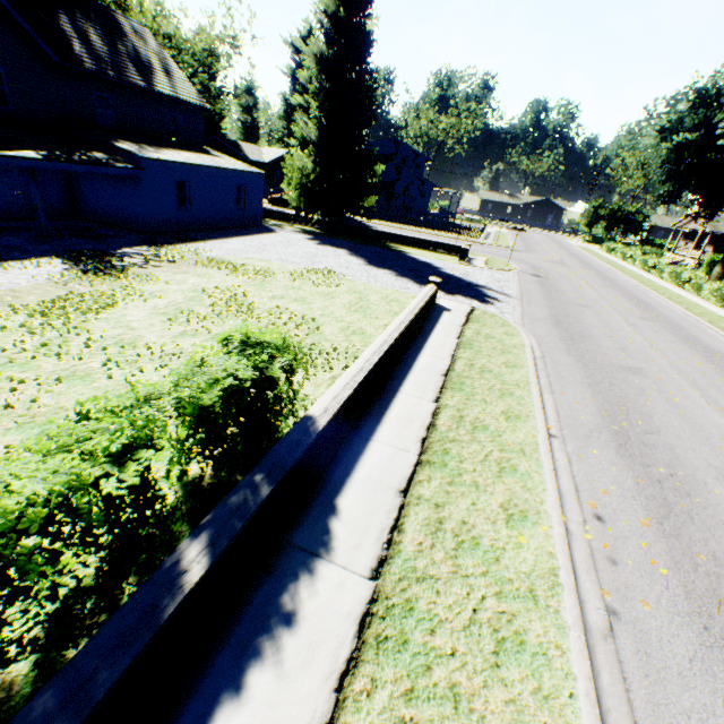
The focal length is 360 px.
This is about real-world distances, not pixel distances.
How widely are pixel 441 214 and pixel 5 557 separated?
213 ft

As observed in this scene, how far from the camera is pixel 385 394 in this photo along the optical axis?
289 inches

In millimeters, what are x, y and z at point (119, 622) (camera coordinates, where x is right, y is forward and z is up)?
(-1718, 2562, -1846)

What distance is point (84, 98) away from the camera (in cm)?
1864

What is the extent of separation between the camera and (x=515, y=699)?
3.10 meters

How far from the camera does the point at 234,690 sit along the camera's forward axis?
9.50 feet

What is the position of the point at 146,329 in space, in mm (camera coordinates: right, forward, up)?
(-5144, 8641, 770)

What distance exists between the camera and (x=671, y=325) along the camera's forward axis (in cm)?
1673

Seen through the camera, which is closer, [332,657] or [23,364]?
[332,657]

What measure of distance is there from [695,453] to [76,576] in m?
9.86

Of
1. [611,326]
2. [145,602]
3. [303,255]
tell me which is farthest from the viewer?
[303,255]

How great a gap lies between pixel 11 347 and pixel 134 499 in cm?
633

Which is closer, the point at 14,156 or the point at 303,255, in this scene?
the point at 14,156

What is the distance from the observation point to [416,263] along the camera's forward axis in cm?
2180

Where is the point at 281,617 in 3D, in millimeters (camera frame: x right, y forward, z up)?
(-764, 3420, -2410)

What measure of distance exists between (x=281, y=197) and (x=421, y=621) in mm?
43523

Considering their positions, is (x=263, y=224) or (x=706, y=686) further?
(x=263, y=224)

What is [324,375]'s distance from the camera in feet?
25.9

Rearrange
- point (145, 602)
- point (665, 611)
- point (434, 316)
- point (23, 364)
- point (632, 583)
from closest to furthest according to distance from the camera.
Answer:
point (145, 602)
point (665, 611)
point (632, 583)
point (23, 364)
point (434, 316)

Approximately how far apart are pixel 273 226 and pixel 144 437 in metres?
26.4

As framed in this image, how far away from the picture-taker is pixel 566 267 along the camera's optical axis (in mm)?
29625

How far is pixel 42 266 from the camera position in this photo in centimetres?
1155

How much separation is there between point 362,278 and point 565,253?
1315 inches
